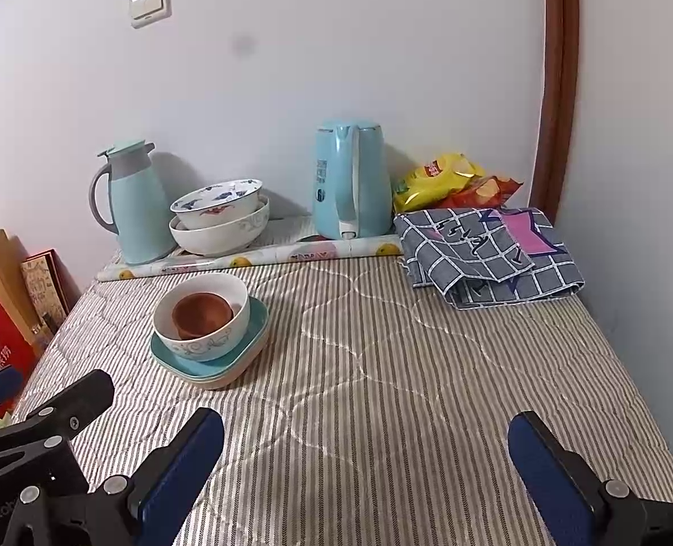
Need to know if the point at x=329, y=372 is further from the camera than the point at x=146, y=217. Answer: No
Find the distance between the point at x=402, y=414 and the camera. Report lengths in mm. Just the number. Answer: 323
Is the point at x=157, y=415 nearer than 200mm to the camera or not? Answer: No
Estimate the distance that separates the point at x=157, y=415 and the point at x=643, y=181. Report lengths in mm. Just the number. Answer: 754
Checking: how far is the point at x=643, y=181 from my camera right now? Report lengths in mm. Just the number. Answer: 376
